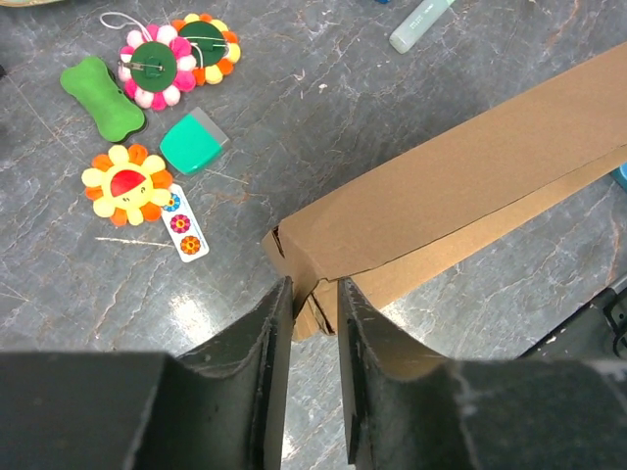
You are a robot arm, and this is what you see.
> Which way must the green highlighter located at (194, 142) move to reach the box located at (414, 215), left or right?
Right
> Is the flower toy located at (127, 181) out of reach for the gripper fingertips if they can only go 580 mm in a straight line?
No
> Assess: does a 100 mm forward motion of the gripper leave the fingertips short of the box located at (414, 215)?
No
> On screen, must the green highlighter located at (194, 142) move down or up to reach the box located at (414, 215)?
Down
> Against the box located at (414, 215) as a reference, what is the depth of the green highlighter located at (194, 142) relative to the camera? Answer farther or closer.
Farther
